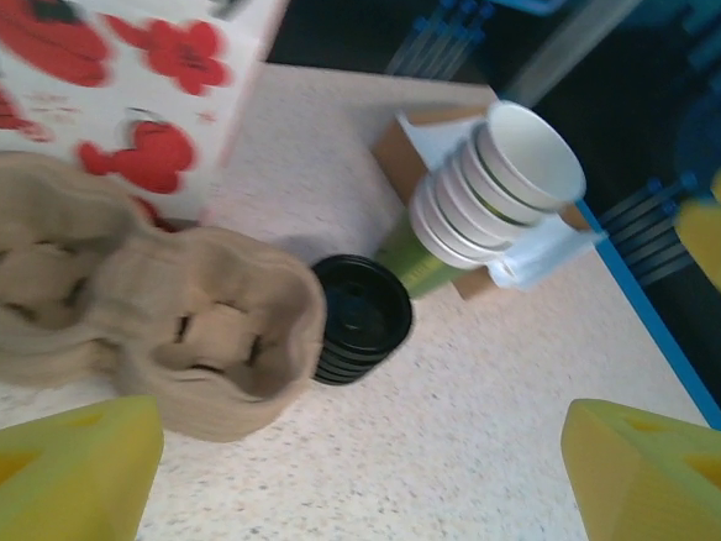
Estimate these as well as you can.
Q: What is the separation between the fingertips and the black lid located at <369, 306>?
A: 0.288 m
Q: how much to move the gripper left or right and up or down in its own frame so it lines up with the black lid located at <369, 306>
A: right by 0.006 m / down by 0.143 m
